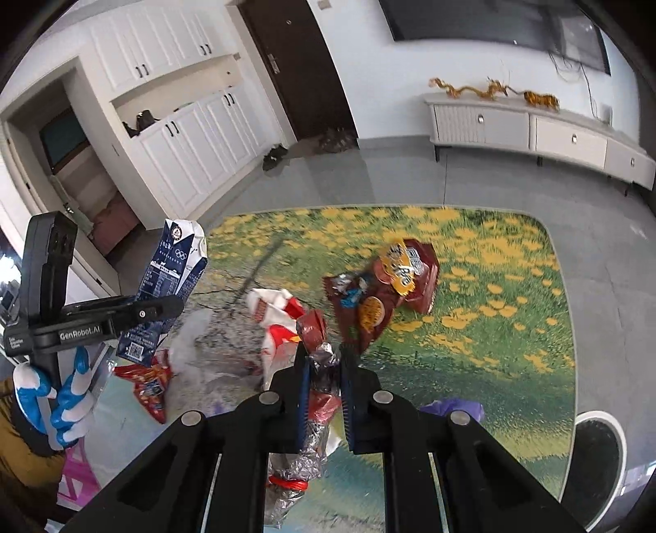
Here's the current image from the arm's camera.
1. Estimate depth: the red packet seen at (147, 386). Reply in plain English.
The range from the camera to the red packet seen at (147, 386) is 223mm.
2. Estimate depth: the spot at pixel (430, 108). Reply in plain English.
The range from the camera to the spot at pixel (430, 108) is 1071mm.
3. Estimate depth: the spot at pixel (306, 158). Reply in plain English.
The range from the camera to the spot at pixel (306, 158) is 2024mm.
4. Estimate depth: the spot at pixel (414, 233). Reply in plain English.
The range from the camera to the spot at pixel (414, 233) is 299mm.
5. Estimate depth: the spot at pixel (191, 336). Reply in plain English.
The range from the camera to the spot at pixel (191, 336) is 305mm.
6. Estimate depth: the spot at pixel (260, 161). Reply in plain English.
The range from the camera to the spot at pixel (260, 161) is 2357mm.
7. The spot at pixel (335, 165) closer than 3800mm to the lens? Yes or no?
yes
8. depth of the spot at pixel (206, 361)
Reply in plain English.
The spot at pixel (206, 361) appears at a camera distance of 268mm.
